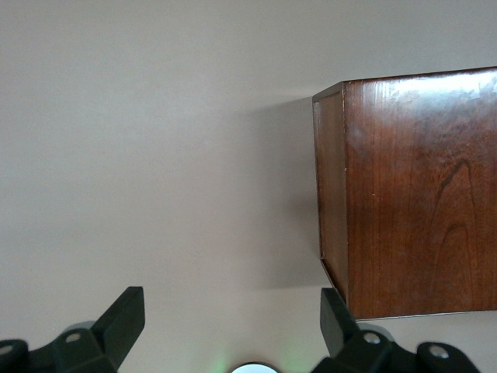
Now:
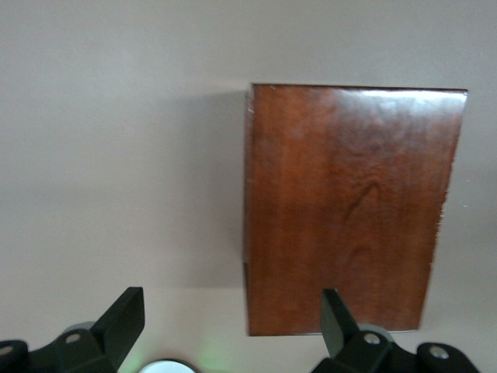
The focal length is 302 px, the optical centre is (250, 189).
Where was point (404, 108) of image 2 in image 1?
[487, 86]
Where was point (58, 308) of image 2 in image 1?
[149, 315]
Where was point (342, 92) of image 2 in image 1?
[426, 79]
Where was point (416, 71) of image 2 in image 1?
[477, 58]
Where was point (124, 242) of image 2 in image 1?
[207, 248]
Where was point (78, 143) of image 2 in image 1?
[164, 159]
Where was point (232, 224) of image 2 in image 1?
[307, 223]
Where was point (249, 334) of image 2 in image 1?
hidden
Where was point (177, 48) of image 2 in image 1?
[248, 65]
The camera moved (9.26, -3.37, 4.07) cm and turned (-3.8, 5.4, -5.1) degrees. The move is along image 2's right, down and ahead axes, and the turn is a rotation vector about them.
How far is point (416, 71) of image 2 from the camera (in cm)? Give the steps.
Same point in image 1: (477, 58)
Lens distortion: small
Corrected for the turn = (477, 58) rotated by (3.8, -5.4, 5.1) degrees = (452, 62)
Disparity in x = 452 − 416 = 36 px
Pixels from centre = 452 − 250 = 202 px
Depth = (focal length × move right − pixels from centre × move ahead) / disparity = (302 × 9.26 − 202 × 4.07) / 36 = (2796.52 − 822.14) / 36 = 1974.38 / 36 = 54.8 cm
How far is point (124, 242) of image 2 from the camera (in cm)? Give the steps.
Same point in image 1: (207, 248)
Lens distortion: small
Corrected for the turn = (207, 248) rotated by (3.8, -5.4, 5.1) degrees = (174, 223)
Disparity in x = 174 − 124 = 50 px
Pixels from centre = 174 − 250 = -76 px
Depth = (focal length × move right − pixels from centre × move ahead) / disparity = (302 × 9.26 − (-76) × 4.07) / 50 = (2796.52 − (-309.32)) / 50 = 3105.84 / 50 = 62.1 cm
